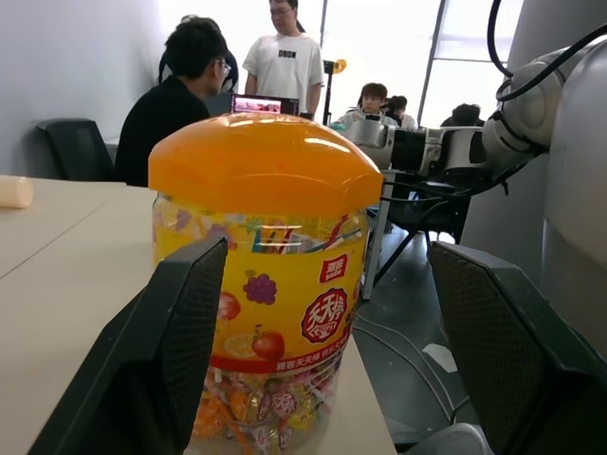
I'm wondering how far the spot at pixel (425,175) is from the spot at pixel (252,177). (in centimetres) Leave out the unit.

32.7

Let me know how far beyond the spot at pixel (445,252) the spot at pixel (252,177) sits along the viewing direction. (in centimetres) Leave out the unit.

8.0

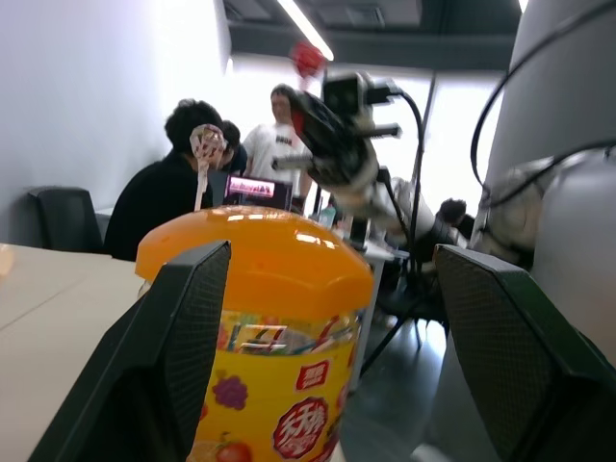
I'm wondering how far the spot at pixel (301,113) is from the spot at pixel (218,305). (in centimetres) Leave out the unit.

26.4

Let me know how far beyond the spot at pixel (291,296) the spot at pixel (424,219) sits along the viewing direction. (in centimetres) Leave out the unit.

24.5

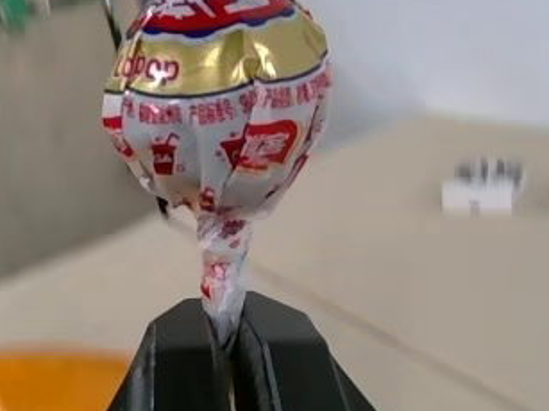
I'm wondering how far the spot at pixel (183,335) is from the spot at pixel (172,6). (in centimetres) Leave out the unit.

4.5

Let me know how far beyond the spot at pixel (254,161) the spot at pixel (481,218) sits along the viewing direction. (in centimetres) Leave out the unit.

55.2

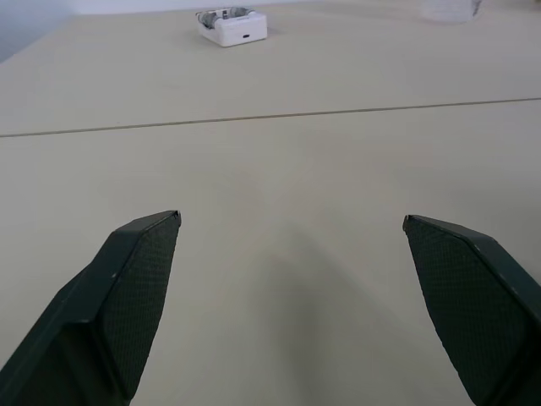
I'm wondering how far the spot at pixel (124,351) is from the spot at pixel (494,381). (in centimetres) Leave out the unit.

7.1

